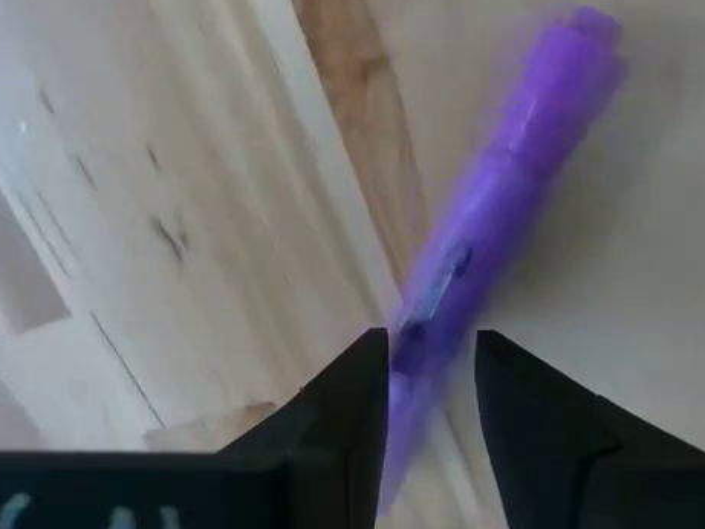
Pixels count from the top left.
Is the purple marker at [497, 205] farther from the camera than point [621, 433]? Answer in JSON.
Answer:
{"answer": true}
